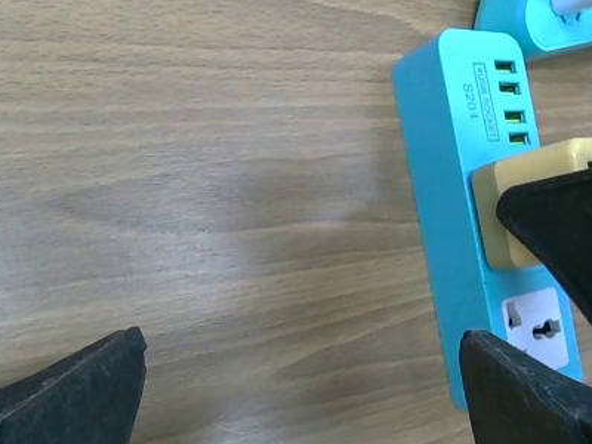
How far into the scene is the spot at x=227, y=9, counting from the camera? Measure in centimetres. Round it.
23

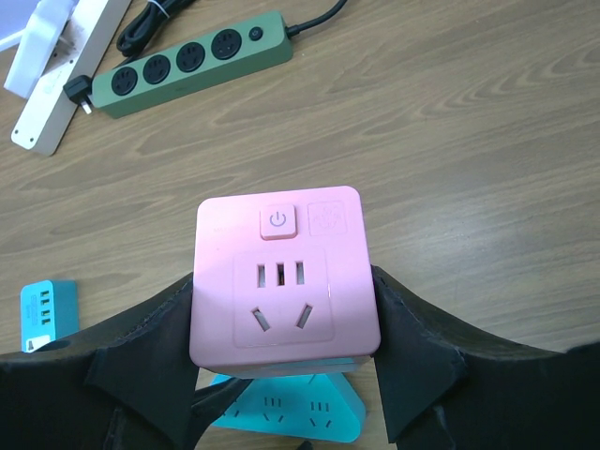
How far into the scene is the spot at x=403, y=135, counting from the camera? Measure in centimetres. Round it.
36

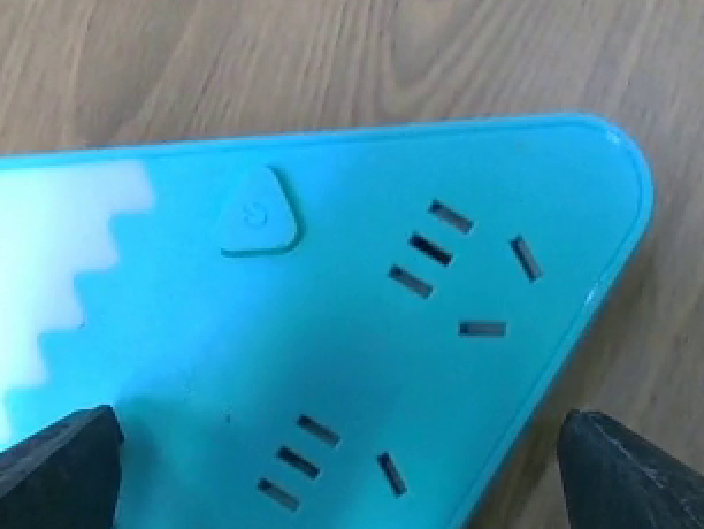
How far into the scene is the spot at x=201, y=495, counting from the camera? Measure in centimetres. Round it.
15

